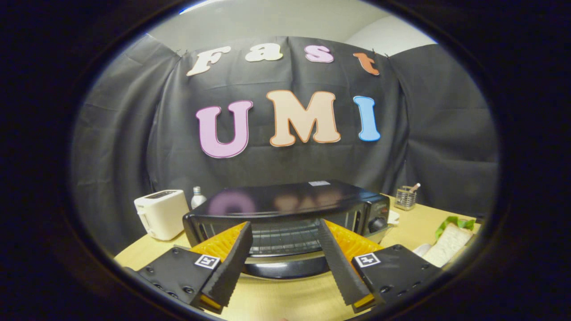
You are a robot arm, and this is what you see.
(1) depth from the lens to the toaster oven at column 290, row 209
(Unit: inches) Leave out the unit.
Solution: 7.0
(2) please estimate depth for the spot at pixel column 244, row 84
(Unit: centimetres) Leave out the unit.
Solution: 62.4
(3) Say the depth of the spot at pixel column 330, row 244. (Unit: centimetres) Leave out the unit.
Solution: 10.1
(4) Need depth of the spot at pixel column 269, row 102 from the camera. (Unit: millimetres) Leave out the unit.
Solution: 644
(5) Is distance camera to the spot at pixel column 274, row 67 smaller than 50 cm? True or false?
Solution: false
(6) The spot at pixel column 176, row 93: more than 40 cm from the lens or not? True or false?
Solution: true
